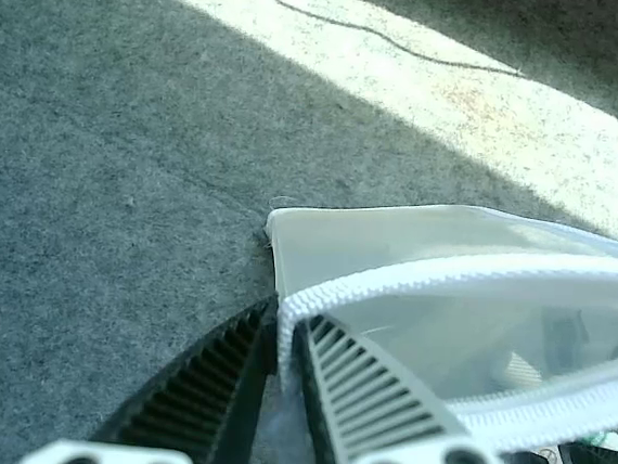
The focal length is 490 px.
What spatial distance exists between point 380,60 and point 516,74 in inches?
3.88

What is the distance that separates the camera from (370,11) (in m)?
0.359

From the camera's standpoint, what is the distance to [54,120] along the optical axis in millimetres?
321

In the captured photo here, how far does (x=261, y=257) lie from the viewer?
1.017 ft

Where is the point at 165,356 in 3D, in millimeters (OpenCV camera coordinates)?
(-86, 74, 291)

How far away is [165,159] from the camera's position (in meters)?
0.320

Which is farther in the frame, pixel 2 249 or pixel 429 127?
pixel 429 127

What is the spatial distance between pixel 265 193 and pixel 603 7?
29.6 centimetres

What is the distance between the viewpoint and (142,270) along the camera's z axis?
30.2 cm

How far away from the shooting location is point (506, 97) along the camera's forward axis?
351mm

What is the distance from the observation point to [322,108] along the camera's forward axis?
1.107 feet

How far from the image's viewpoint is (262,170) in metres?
0.323

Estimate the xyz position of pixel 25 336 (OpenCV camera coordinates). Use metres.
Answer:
(-0.169, 0.062, 0.288)

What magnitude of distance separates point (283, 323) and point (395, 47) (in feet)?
0.935

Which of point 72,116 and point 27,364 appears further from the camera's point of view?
point 72,116

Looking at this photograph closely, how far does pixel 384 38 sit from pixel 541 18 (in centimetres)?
12.0

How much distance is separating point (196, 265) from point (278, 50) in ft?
0.528

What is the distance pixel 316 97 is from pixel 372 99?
0.039 meters

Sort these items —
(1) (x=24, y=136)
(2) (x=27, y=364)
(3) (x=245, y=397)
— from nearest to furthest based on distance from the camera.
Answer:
(3) (x=245, y=397) < (2) (x=27, y=364) < (1) (x=24, y=136)

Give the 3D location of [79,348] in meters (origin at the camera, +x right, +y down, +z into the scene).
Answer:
(-0.137, 0.069, 0.289)

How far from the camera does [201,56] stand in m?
0.340

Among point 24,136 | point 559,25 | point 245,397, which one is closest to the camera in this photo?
point 245,397

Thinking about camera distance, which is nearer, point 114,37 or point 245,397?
point 245,397
